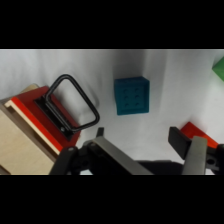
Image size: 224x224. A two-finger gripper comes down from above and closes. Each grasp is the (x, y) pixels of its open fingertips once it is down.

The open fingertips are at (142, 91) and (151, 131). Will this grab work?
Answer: No

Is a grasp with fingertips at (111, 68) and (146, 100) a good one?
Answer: No

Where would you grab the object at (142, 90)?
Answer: [[109, 96], [151, 92]]

